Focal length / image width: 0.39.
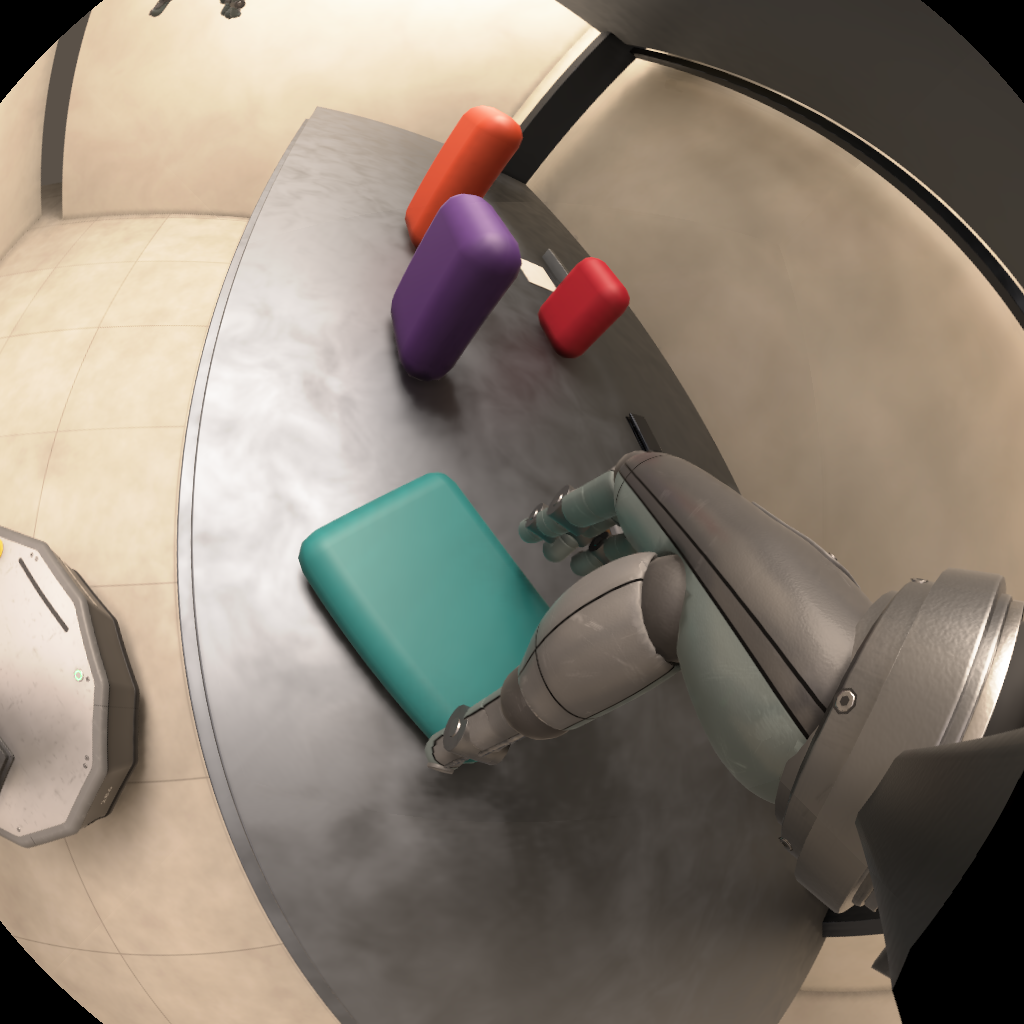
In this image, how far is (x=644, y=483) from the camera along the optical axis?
0.373 feet

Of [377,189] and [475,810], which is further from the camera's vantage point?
[377,189]

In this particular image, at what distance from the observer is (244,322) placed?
0.25 m

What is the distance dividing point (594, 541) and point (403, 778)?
0.592ft

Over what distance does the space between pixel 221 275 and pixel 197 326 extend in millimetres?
347

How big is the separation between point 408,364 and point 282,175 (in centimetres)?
48.3

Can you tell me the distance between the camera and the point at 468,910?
150mm

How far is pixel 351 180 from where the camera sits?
0.46 m

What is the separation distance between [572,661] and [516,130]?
1.656 ft

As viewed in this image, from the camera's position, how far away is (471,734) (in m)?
0.13

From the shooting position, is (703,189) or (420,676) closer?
(420,676)

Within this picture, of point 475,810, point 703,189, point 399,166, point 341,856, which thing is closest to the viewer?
point 341,856

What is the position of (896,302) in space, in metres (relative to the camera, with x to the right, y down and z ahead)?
(0.728, -0.397, 0.413)

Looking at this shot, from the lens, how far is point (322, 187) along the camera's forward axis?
408 mm

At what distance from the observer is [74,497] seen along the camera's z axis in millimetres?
555

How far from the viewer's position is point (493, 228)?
223 millimetres

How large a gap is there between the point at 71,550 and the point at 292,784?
1016mm

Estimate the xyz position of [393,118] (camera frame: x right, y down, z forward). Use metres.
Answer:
(-0.548, -1.820, 1.115)

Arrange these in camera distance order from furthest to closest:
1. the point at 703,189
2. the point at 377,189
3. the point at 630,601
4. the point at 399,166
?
the point at 703,189 > the point at 399,166 > the point at 377,189 > the point at 630,601

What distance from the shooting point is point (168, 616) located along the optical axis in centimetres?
63.5

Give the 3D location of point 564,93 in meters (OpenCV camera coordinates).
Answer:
(0.172, -1.374, 0.762)

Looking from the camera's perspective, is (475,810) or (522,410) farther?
(522,410)

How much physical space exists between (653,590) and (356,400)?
0.27 metres
